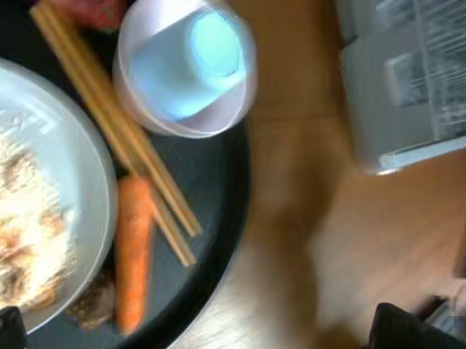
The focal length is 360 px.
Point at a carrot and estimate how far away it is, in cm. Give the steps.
Position in the image: (132, 241)
Edge pixels: (128, 334), (137, 177)
Apparent span = sqrt((137 - 128)^2 + (334 - 177)^2) = 157 px
Real span ≈ 12.3 cm
Depth = focal length * real span / apparent span = 360 * 12.3 / 157 = 28.2 cm
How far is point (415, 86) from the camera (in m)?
0.430
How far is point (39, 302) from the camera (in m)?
0.252
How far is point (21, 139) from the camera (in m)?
0.257
